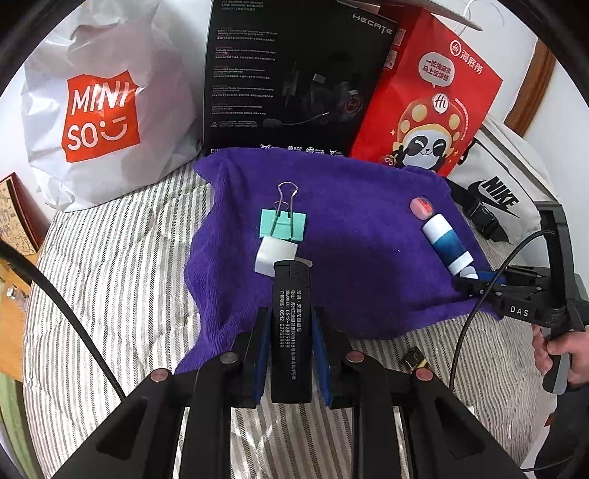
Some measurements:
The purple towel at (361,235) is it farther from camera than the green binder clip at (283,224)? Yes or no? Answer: Yes.
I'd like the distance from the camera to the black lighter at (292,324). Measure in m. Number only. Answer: 0.111
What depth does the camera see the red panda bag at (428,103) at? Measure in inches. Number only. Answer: 9.6
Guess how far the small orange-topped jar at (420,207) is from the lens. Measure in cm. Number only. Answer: 28.2
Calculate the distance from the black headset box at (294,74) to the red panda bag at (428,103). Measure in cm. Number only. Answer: 19.3
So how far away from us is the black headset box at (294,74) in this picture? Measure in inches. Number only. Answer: 8.3
